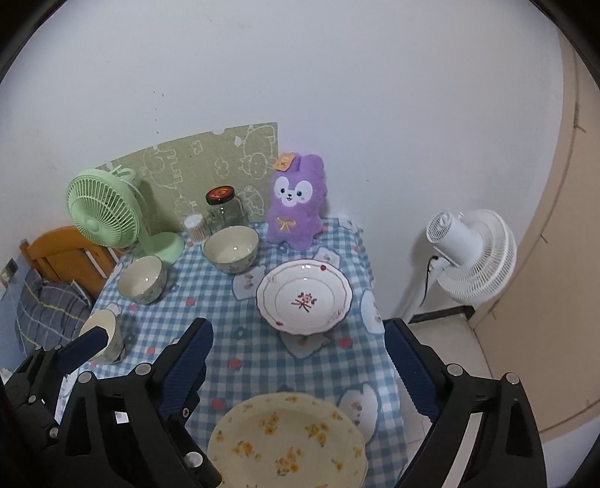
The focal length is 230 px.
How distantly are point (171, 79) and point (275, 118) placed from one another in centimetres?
27.7

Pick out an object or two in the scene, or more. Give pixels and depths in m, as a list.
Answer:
- red motif (304, 296): 0.449 m
- white floor fan (470, 255): 0.490 m
- yellow-flowered plate (288, 443): 0.246 m

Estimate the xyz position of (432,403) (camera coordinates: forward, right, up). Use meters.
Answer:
(0.061, 0.049, -0.052)

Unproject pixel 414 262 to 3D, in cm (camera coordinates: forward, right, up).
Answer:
(79.6, 44.0, -1.8)

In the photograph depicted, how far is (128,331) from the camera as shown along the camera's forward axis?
0.40 metres

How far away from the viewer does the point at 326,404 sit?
10.53 inches

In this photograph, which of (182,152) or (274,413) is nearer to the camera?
(274,413)

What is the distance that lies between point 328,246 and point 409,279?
50.3 cm

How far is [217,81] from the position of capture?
377 mm

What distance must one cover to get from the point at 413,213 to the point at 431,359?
0.67 metres

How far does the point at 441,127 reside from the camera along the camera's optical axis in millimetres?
454

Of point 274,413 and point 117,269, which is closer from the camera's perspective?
point 274,413

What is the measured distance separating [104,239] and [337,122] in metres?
0.59

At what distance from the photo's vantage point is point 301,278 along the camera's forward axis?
0.48m

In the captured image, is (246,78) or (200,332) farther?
(246,78)

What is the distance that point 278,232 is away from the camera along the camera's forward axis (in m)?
0.54

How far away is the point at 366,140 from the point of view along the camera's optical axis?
49.5cm

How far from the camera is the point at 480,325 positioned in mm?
974
